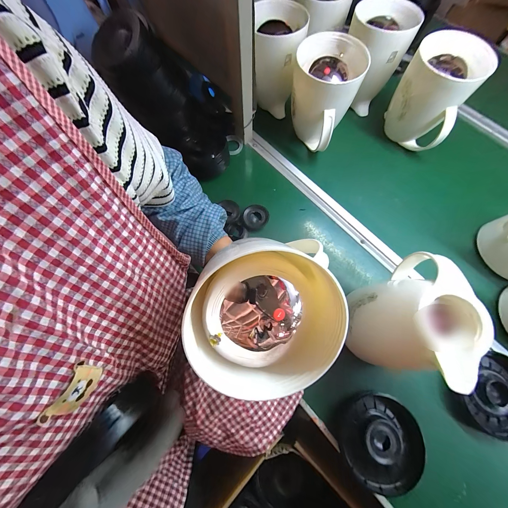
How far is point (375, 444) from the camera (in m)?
0.370
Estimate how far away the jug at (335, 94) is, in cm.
53.5
